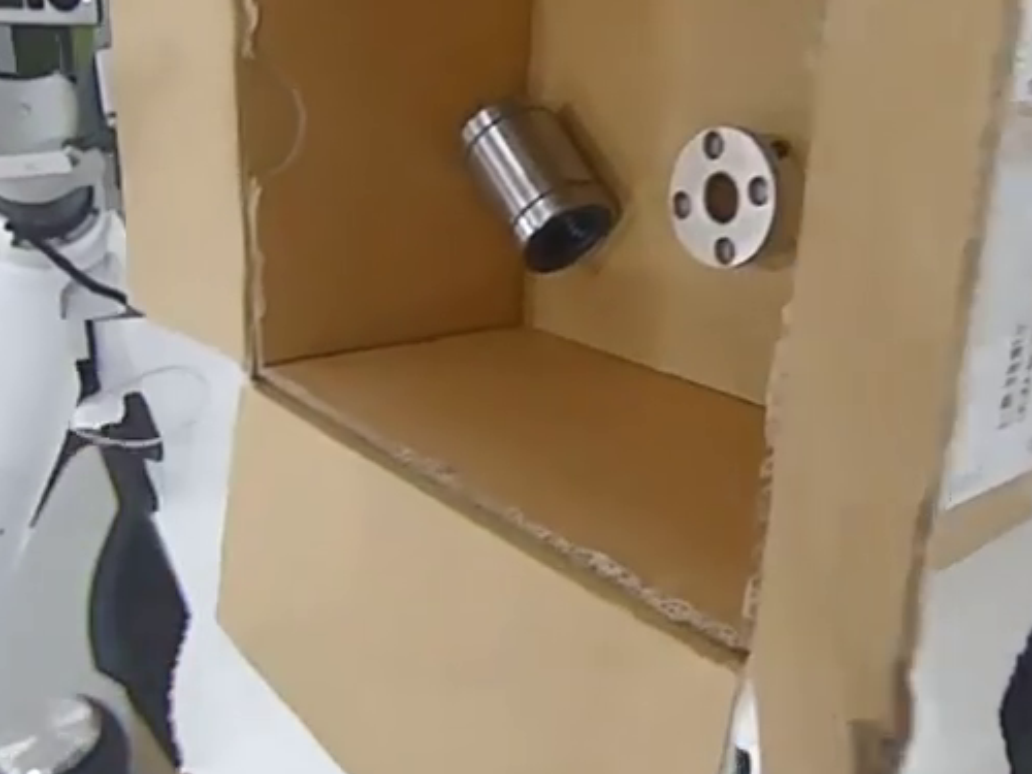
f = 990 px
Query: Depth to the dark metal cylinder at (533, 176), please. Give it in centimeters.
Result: 44.0 centimeters
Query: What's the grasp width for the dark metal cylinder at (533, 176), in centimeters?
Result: 4.9 centimeters
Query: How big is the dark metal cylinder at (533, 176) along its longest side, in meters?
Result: 0.082 meters
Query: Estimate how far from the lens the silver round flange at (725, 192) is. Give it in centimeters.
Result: 40.4 centimeters
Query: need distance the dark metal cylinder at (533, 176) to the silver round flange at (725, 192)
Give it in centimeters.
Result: 9.1 centimeters
